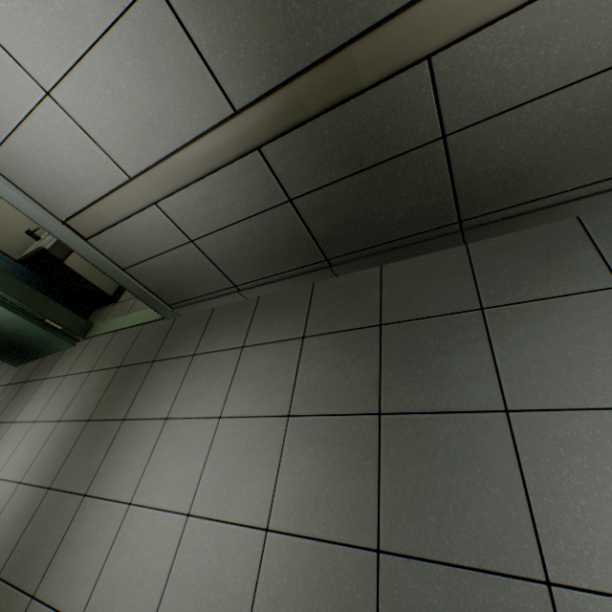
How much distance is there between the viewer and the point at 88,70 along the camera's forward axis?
4.53 feet

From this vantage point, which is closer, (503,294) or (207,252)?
(503,294)

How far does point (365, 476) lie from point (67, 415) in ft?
9.46

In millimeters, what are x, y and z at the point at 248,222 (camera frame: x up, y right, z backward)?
(525, -363, -1919)

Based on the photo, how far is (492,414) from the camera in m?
1.20

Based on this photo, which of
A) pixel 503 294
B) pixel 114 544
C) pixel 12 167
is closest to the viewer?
pixel 503 294

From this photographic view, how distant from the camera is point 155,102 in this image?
1445 mm

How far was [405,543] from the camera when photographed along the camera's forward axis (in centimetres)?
109

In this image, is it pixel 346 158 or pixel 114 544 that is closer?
pixel 346 158

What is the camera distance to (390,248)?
6.24 feet

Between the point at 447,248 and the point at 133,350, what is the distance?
9.34 feet

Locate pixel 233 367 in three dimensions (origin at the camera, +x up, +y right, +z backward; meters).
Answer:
(-0.42, -0.49, -2.10)

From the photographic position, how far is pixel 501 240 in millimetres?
1668

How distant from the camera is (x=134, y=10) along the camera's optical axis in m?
1.19

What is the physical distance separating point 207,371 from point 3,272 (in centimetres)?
269

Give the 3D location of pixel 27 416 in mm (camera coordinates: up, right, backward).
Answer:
(-1153, -2911, -3195)

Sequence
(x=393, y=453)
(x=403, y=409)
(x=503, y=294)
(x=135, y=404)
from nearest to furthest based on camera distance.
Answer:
(x=393, y=453), (x=403, y=409), (x=503, y=294), (x=135, y=404)

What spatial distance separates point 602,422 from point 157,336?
9.97ft

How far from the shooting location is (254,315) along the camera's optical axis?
7.69ft

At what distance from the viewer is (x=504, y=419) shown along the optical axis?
1169 millimetres

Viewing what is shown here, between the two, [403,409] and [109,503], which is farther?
[109,503]

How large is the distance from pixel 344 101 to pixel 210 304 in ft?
6.24

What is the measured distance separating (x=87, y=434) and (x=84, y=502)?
606mm
